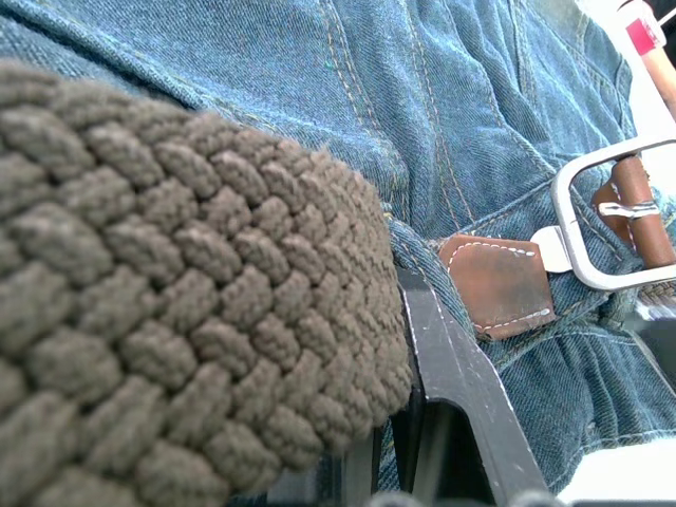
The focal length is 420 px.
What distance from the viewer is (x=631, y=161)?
0.433 feet

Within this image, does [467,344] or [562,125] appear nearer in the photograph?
[467,344]

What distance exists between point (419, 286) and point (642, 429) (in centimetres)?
11.4

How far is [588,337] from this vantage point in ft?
0.418

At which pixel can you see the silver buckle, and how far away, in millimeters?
[607, 226], 133 millimeters

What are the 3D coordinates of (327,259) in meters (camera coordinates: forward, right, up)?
(0.057, -0.001, -0.001)

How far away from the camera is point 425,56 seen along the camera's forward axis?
156 mm

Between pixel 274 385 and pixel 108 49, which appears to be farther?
pixel 108 49

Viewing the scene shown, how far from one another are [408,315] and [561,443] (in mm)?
82

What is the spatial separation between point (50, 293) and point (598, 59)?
0.421 metres

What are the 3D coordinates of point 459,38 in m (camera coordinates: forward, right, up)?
(0.185, 0.057, 0.096)

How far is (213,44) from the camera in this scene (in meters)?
0.105

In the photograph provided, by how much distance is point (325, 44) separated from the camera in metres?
0.131

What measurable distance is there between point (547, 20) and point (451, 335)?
12.28 inches

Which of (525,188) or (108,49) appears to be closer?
(108,49)

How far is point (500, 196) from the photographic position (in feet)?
0.431

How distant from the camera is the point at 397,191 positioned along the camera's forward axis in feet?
0.386

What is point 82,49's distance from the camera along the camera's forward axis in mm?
80
